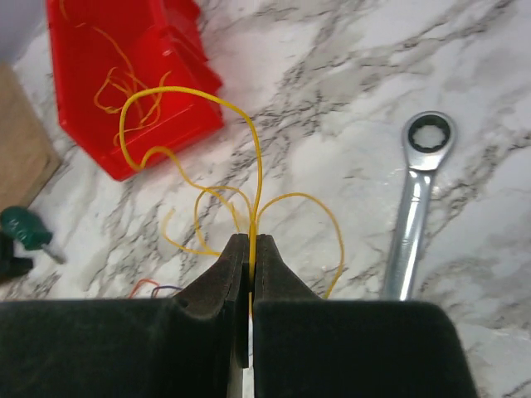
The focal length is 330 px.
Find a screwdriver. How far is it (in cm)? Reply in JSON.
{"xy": [21, 224], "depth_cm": 35.2}
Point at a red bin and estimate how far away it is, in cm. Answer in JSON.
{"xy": [155, 20], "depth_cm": 23.6}
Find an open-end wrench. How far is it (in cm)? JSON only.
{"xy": [423, 159], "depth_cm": 21.1}
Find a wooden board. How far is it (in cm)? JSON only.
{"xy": [28, 157], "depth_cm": 38.8}
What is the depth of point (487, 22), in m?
0.217
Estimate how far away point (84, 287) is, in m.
0.333
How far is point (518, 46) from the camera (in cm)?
20.8
